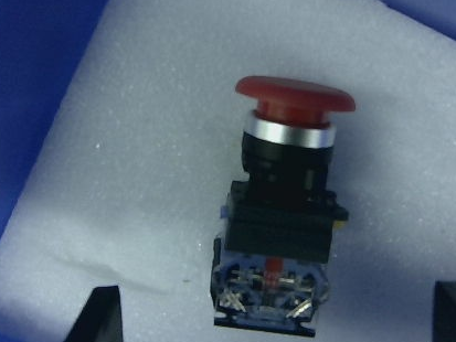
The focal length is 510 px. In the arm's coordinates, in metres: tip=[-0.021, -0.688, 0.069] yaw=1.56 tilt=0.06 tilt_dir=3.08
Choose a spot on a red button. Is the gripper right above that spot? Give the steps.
Red button: pixel (288, 100)
Going straight down, the gripper lands at: (273, 296)
Gap right in the picture ~ 0.006 m
Gap up in the picture ~ 0.061 m
Picture right, in the arm's axes = (cos(yaw), sin(yaw)) = (cos(1.56), sin(1.56)) = (0.011, 1.000)
Picture up, in the arm's axes = (-sin(yaw), cos(yaw)) = (-1.000, 0.011)
Move = gap right * picture right + gap up * picture up = 0.006 * (0.011, 1.000) + 0.061 * (-1.000, 0.011) = (-0.061, 0.007) m
New position = tip + move = (-0.021, -0.688) + (-0.061, 0.007) = (-0.082, -0.681) m
Length of the move = sqrt((-0.061)**2 + 0.007**2) = 0.061 m
Lined up (within 0.02 m)? 0.061 >= 0.02, so no
